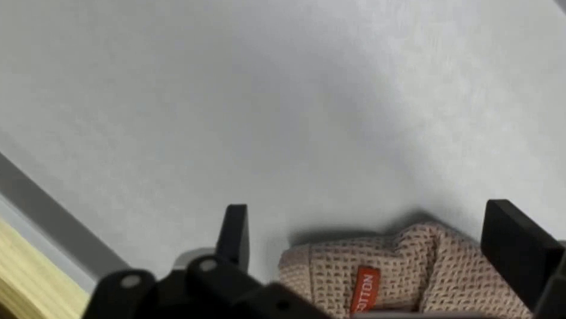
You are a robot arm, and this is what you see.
[request] If I'm looking through this camera, how far away is the brown cloth located at [406, 276]? [metres] Roughly is fine. Reply in plain English.
[reply] The brown cloth located at [406, 276] sits about 0.23 m away.
[request] If I'm looking through this camera, how far away is the gray tray located at [197, 109]? [metres] Roughly is fine. Reply in plain English.
[reply] The gray tray located at [197, 109] sits about 0.24 m away.
[request] If I'm looking through this camera, how far away is the spot at [407, 302]? [metres] Roughly is fine. Reply in plain English.
[reply] The spot at [407, 302] sits about 0.24 m away.
[request] If I'm looking through this camera, how far away is the spot at [152, 130]? [metres] Roughly is fine. Reply in plain English.
[reply] The spot at [152, 130] sits about 0.24 m away.
[request] If I'm looking through this camera, how far away is the spot at [158, 114]? [metres] Roughly is fine. Reply in plain English.
[reply] The spot at [158, 114] sits about 0.24 m away.
[request] If I'm looking through this camera, how far away is the spot at [457, 208]? [metres] Roughly is fine. Reply in plain English.
[reply] The spot at [457, 208] sits about 0.24 m away.
